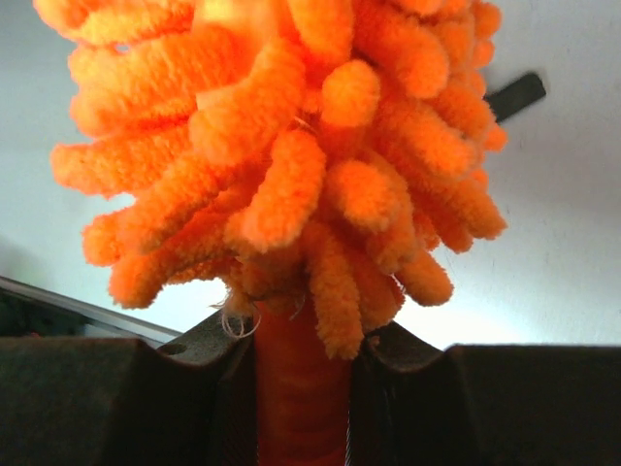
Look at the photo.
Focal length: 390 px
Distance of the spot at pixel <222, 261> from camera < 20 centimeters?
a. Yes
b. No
a
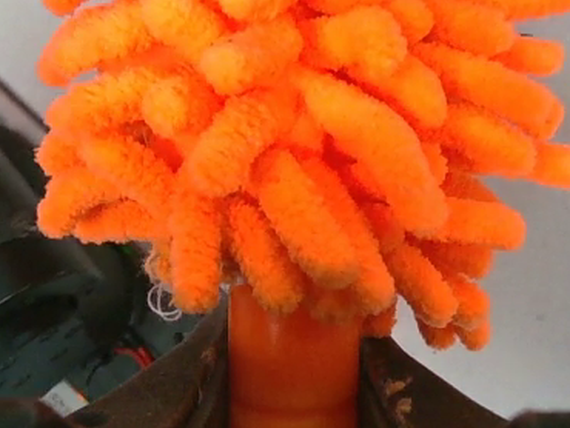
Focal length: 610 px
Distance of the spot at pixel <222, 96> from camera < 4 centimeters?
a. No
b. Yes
a
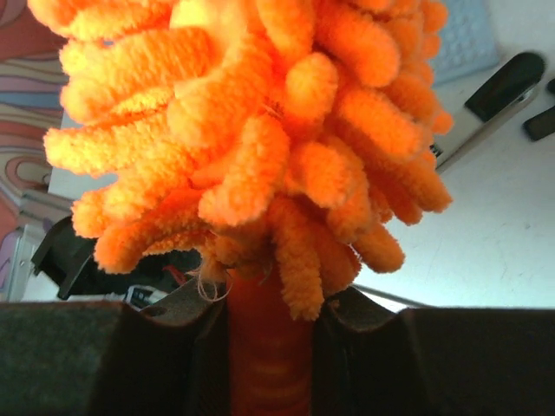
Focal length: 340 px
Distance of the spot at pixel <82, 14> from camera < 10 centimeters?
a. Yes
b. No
a
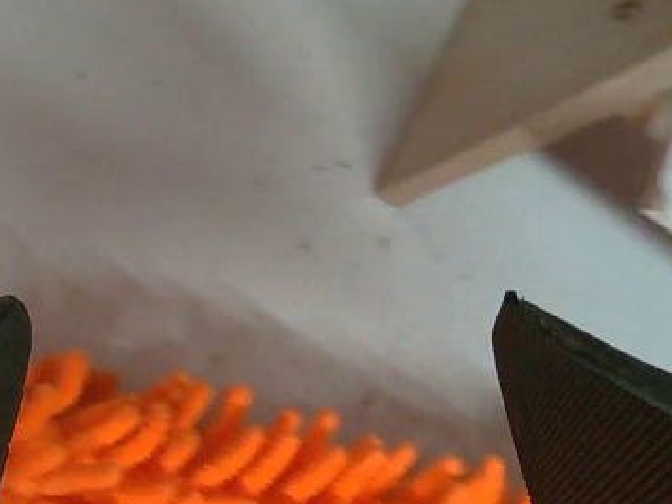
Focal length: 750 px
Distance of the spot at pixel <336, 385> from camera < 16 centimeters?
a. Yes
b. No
b
